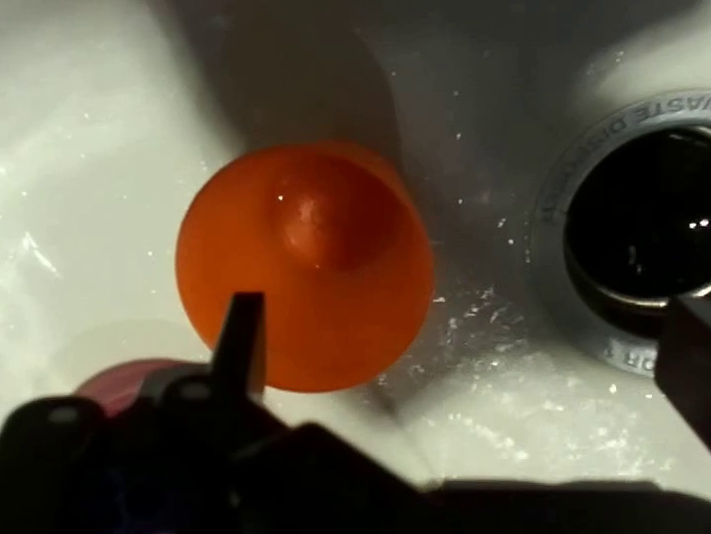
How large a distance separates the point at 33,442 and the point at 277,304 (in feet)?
0.41

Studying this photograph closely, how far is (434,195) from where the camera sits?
29.2 cm

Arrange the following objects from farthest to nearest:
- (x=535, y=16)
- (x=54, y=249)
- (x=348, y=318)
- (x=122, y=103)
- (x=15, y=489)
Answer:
1. (x=54, y=249)
2. (x=122, y=103)
3. (x=535, y=16)
4. (x=348, y=318)
5. (x=15, y=489)

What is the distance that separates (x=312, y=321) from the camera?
8.64 inches

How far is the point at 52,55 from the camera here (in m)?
0.28

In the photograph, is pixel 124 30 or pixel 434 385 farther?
pixel 434 385

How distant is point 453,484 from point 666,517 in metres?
0.24

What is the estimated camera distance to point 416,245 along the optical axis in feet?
0.71

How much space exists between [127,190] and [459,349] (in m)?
0.15

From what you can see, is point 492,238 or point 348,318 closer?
point 348,318

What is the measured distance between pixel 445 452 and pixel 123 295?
0.16 m

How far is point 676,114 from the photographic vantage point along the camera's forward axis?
0.27 m

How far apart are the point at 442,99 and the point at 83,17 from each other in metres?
0.14

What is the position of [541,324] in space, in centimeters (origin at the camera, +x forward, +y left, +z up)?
(30.3, -7.6, -2.3)

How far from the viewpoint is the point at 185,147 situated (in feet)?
0.96

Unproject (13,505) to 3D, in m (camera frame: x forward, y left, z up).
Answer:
(0.088, 0.042, -0.029)

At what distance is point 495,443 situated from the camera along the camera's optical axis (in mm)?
319

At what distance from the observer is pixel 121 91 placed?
28.8 cm

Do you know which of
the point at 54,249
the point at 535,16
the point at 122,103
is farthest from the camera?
the point at 54,249

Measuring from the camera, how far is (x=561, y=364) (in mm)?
306

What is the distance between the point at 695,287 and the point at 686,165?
4.9 centimetres

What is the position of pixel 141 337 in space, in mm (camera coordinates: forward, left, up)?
(321, 95, -31)

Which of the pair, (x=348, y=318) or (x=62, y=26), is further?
(x=62, y=26)
